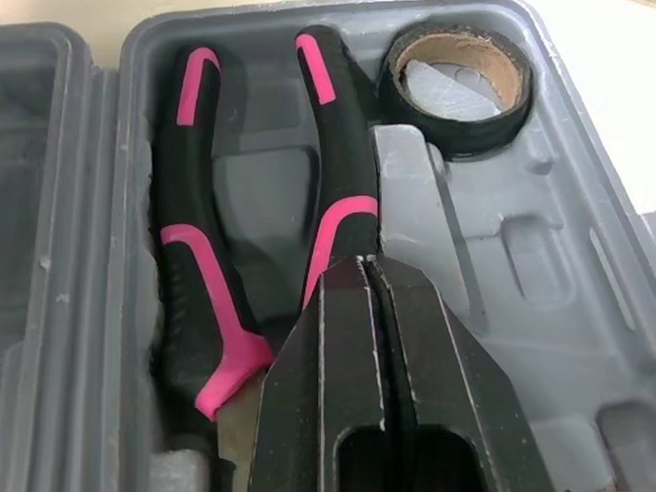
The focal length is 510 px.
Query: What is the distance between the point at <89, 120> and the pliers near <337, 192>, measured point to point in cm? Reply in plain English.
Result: About 6.6cm, straight-line.
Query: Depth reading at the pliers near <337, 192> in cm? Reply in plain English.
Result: About 11.3cm from the camera.
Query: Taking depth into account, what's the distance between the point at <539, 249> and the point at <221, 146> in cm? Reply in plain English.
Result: I get 8.3cm.
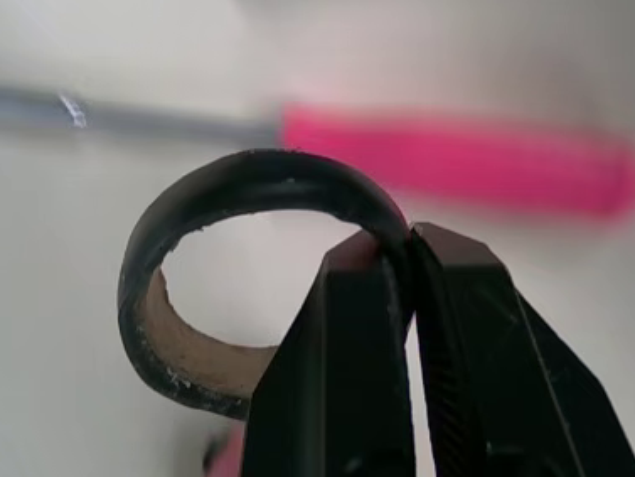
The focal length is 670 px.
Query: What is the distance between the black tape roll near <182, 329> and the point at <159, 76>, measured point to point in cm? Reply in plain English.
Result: About 7.4cm, straight-line.
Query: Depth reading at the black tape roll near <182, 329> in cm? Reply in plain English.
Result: About 9.7cm from the camera.
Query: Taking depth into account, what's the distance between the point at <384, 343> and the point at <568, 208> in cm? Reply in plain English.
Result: I get 9.5cm.
